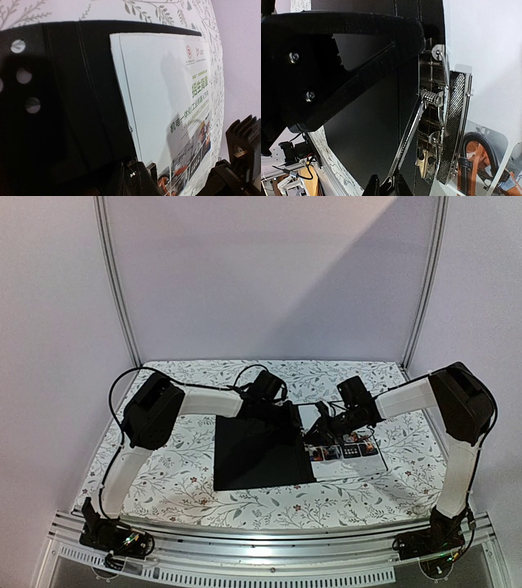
viewer distance to the clip lever @ (408, 135) (cm): 10
far object the surface at (295, 195) vs the surface at (304, 128): surface at (295, 195)
farthest of the surface at (488, 96) and the surface at (336, 153): surface at (336, 153)
the surface at (448, 178) or the surface at (487, 66) in front: surface at (487, 66)
